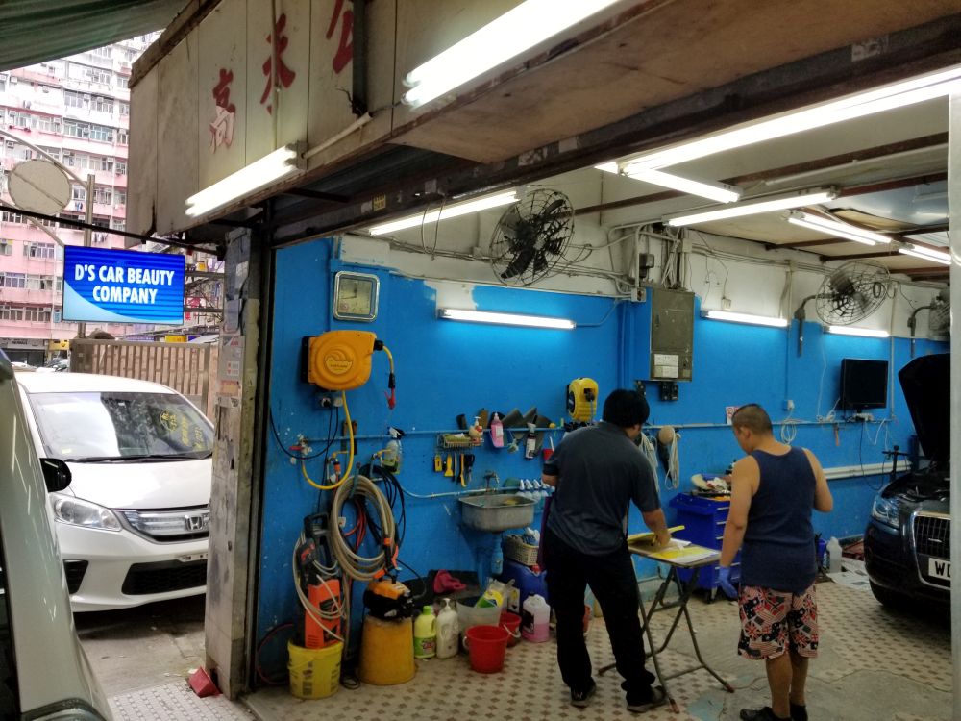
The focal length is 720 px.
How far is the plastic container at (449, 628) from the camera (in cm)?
438.8
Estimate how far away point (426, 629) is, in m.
4.385
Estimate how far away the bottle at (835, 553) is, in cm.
672.4
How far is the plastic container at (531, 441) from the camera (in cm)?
509.2
